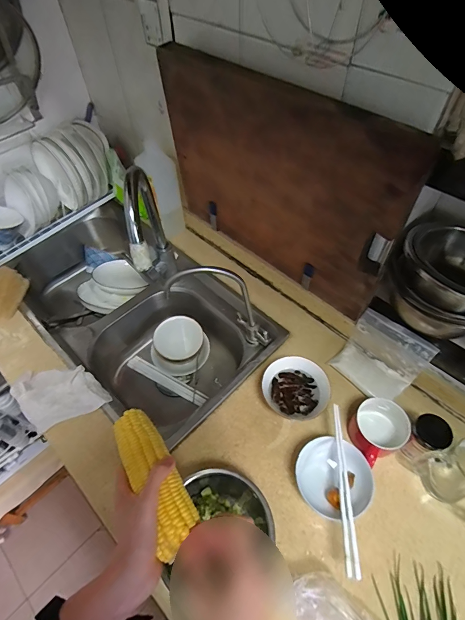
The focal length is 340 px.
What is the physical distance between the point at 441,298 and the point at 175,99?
1.945ft

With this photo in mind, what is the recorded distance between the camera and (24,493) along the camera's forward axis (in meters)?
1.099

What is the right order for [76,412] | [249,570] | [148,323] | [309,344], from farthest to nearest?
[148,323]
[309,344]
[76,412]
[249,570]

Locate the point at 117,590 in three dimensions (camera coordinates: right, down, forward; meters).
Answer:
(-0.110, 0.268, 0.328)

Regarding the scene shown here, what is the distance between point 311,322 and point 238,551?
54.6cm

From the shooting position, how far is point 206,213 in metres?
0.801

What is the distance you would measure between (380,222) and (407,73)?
173 mm

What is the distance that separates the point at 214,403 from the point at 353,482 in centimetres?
28.2

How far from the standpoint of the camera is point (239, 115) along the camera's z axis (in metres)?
0.537

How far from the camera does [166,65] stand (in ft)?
1.957

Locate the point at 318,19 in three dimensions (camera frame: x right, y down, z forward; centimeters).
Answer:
(10.7, -36.2, 42.8)

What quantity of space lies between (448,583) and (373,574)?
0.109 metres

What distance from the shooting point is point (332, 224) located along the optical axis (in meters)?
0.552

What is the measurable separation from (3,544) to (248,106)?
153.5 cm

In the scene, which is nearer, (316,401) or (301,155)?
(301,155)

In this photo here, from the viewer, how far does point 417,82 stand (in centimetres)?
40.3

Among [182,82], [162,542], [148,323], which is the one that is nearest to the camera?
[162,542]

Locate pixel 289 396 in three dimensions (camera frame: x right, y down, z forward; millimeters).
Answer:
(107, 163, 644)

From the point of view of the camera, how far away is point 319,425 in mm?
650

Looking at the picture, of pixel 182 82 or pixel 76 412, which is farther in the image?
pixel 76 412

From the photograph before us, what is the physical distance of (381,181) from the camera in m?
0.435

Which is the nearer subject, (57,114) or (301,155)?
(301,155)

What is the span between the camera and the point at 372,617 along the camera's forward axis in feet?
1.617
